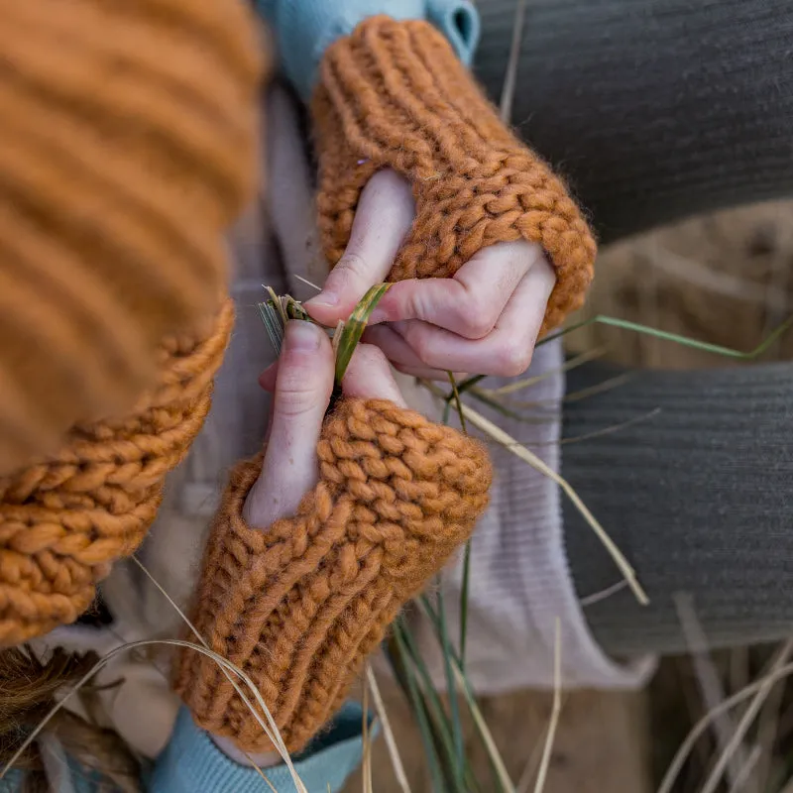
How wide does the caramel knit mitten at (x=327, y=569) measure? About 7.1 centimeters.
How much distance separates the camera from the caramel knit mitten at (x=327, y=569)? It's 39.3 centimeters away.
